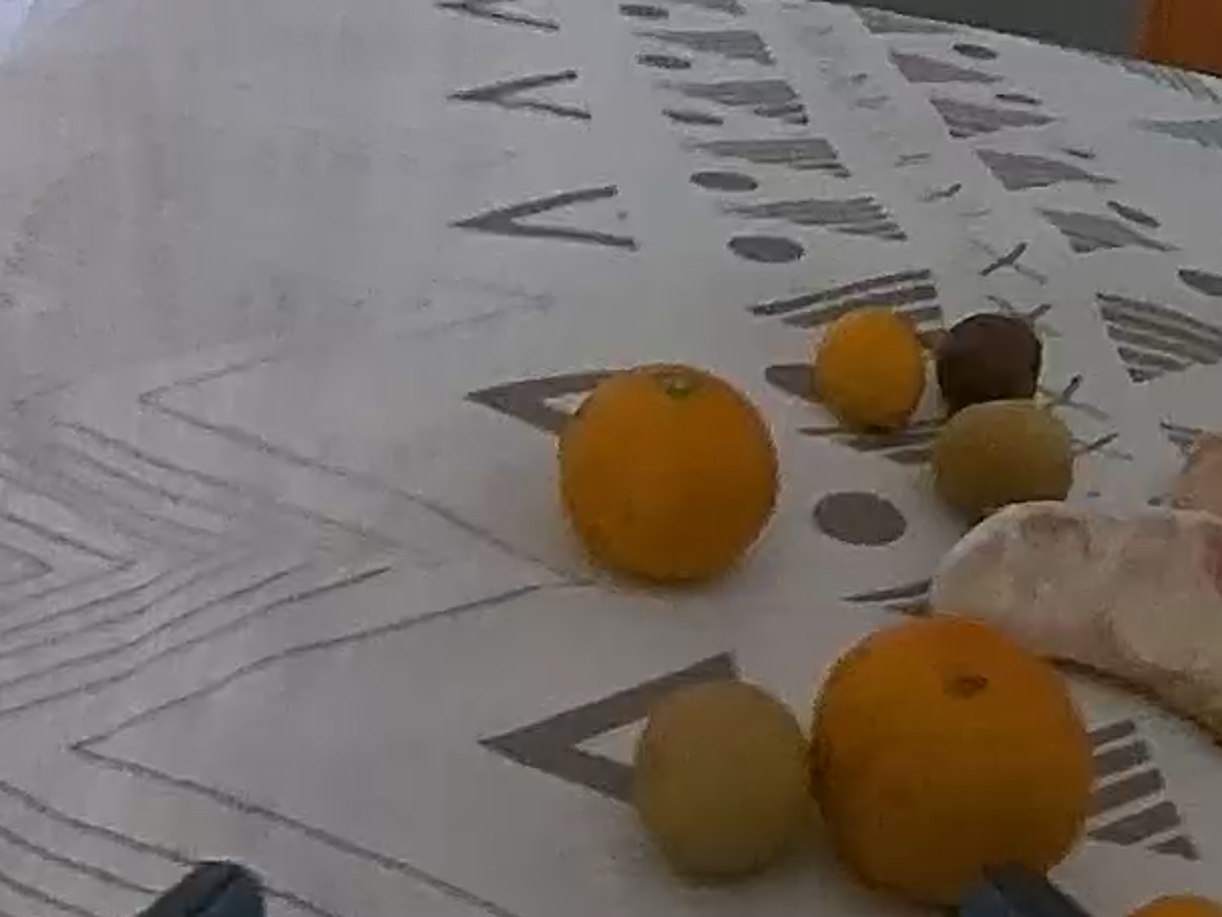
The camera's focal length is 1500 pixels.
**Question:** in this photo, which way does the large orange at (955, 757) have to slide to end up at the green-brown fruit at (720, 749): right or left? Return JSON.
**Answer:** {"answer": "left"}

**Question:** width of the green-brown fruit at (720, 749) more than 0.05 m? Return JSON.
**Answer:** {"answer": false}

